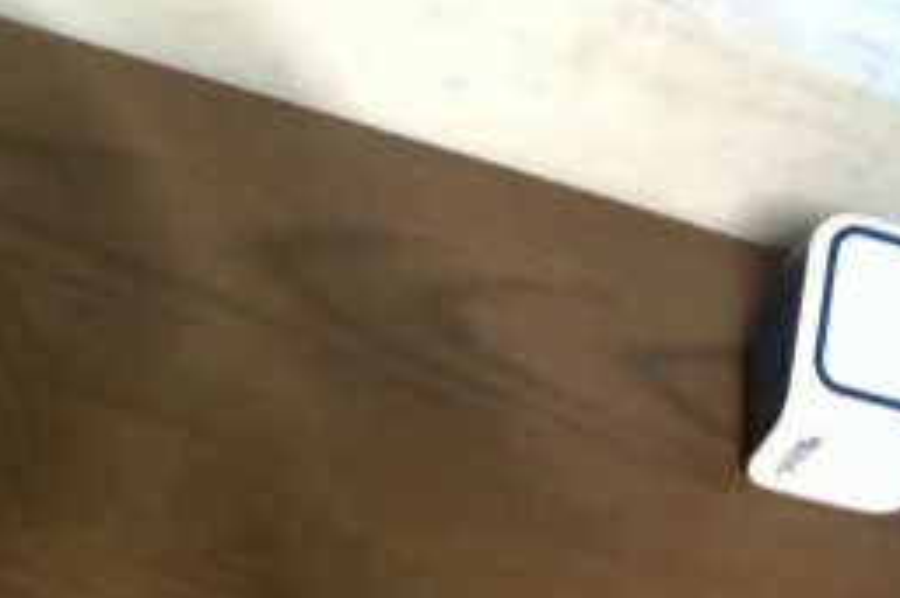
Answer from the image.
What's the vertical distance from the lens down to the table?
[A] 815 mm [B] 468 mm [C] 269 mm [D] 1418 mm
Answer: [B]
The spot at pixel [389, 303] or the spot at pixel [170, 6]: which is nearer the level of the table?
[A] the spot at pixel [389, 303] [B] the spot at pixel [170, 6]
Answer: [A]
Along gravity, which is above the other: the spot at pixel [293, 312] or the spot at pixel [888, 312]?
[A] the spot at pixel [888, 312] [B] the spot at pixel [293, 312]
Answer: [A]
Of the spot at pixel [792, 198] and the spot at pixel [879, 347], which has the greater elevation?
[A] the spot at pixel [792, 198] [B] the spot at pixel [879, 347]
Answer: [B]
